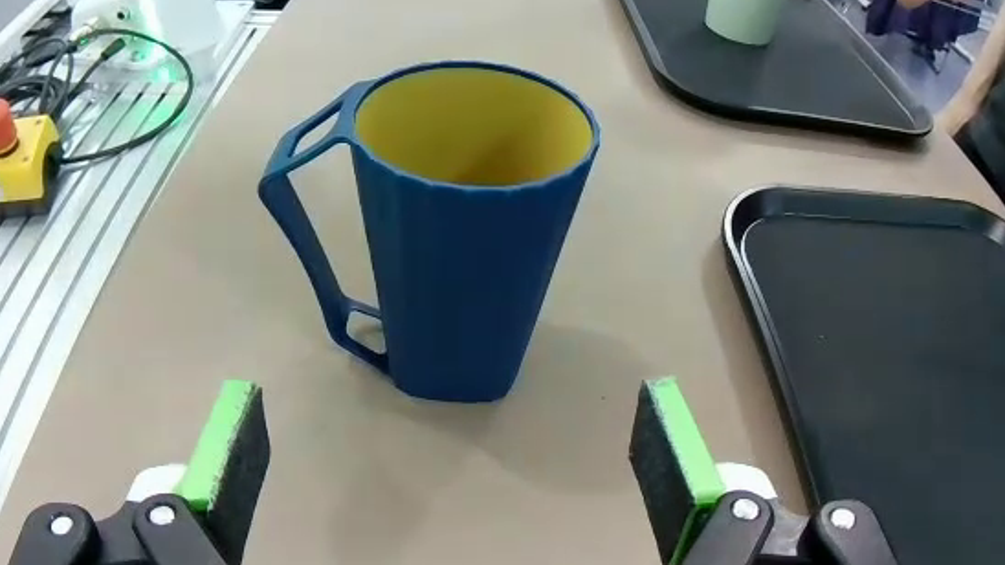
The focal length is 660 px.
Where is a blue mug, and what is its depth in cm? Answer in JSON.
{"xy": [472, 153], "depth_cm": 25.2}
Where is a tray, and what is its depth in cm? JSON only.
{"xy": [899, 309], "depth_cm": 31.0}
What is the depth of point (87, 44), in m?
0.67
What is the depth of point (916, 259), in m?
0.34
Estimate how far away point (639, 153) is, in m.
0.41
